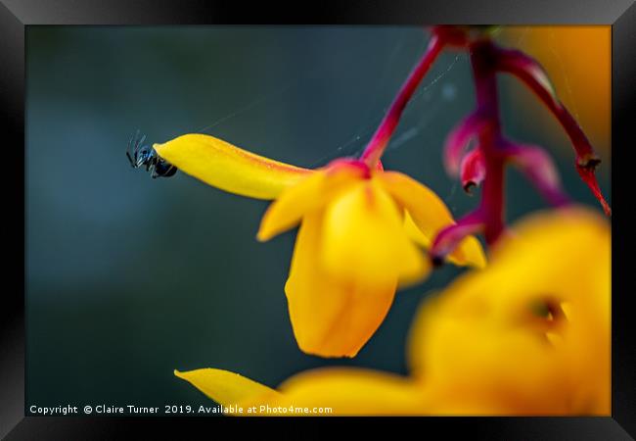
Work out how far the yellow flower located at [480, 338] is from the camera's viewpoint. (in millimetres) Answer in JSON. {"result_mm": 44}
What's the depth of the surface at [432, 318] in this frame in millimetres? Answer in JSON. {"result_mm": 44}
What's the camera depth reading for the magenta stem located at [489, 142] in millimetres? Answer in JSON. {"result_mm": 49}
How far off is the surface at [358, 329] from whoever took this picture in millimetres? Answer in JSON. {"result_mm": 55}
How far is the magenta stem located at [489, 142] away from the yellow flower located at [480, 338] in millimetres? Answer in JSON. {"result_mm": 9}
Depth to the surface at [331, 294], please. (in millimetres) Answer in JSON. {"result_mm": 54}
